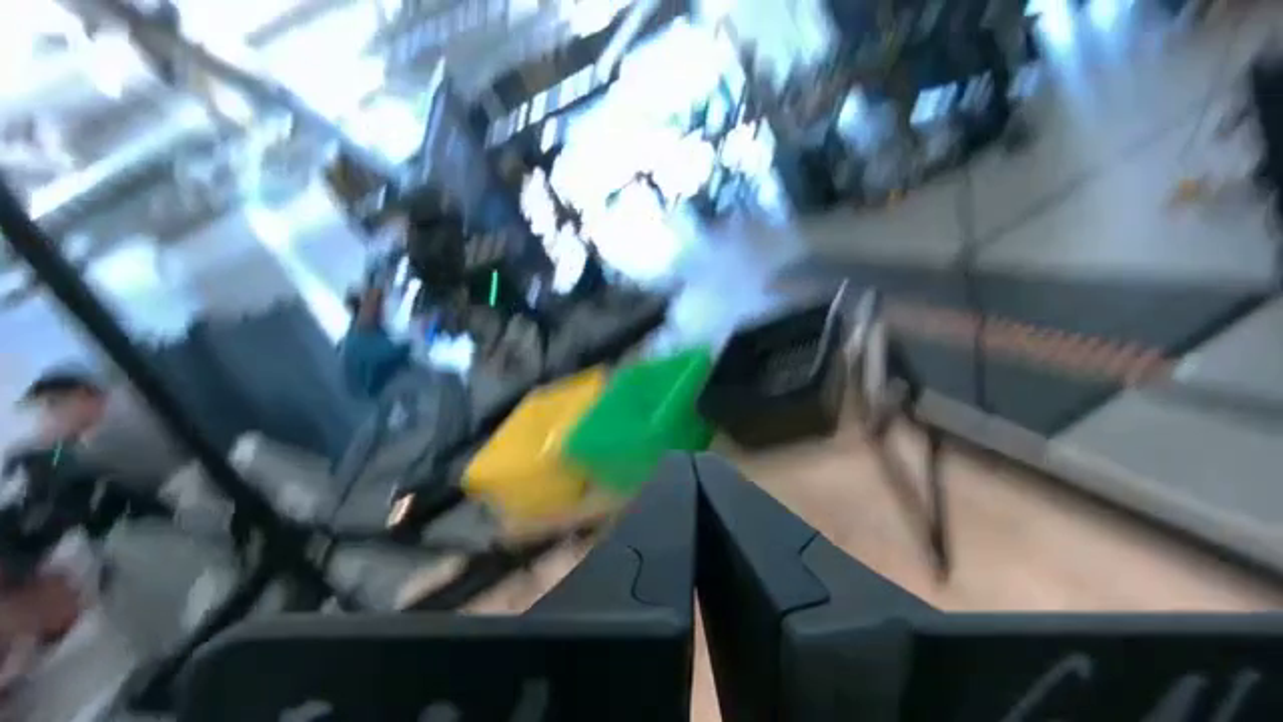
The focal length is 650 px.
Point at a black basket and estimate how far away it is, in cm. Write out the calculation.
Position in the image: (750, 412)
Edge pixels: (707, 388), (841, 362)
Span in pixels = sqrt((841 - 707)^2 + (388 - 362)^2) = 136 px
Real span ≈ 11.4 cm
Depth = focal length * real span / span in pixels = 650 * 11.4 / 136 = 54.5 cm
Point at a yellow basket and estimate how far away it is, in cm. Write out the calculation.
Position in the image: (518, 474)
Edge pixels: (499, 511), (602, 390)
Span in pixels = sqrt((602 - 499)^2 + (511 - 390)^2) = 159 px
Real span ≈ 16.4 cm
Depth = focal length * real span / span in pixels = 650 * 16.4 / 159 = 67.0 cm
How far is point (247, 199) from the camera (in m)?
3.534
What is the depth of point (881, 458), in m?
0.701
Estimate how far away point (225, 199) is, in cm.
350.3
